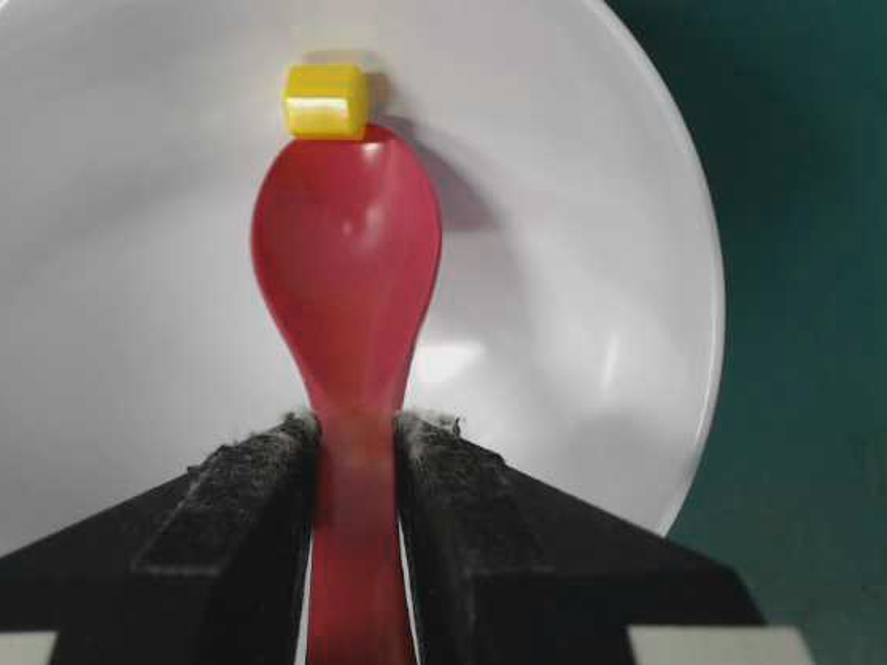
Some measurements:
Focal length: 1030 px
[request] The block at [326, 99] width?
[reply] 1.7 cm
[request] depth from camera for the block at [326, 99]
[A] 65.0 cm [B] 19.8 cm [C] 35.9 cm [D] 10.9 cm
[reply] [B]
